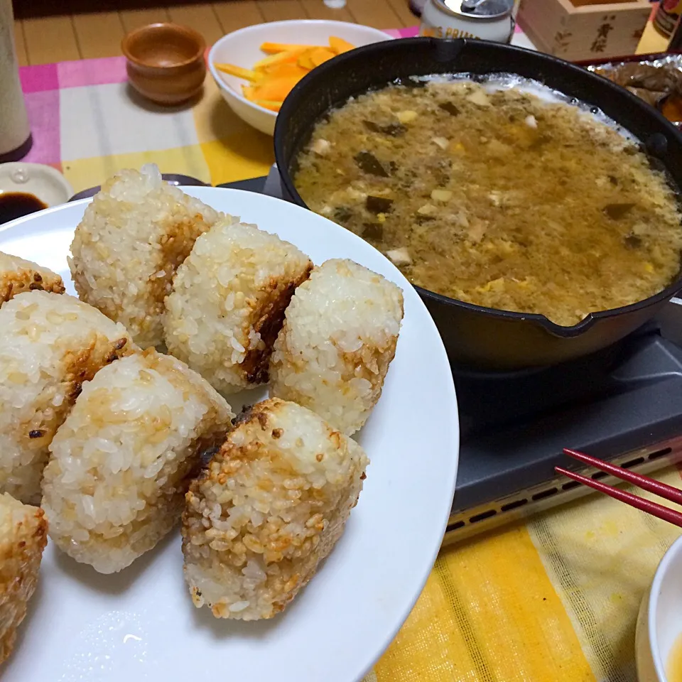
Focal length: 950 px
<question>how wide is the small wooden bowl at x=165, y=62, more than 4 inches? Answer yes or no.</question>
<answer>no</answer>
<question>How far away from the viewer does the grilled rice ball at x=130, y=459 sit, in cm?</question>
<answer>Approximately 37.5 centimeters.</answer>
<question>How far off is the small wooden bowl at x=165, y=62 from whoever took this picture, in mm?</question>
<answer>The depth is 653 millimeters.</answer>
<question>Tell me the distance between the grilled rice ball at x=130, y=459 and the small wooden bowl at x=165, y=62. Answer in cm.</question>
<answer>approx 36.9 centimeters</answer>
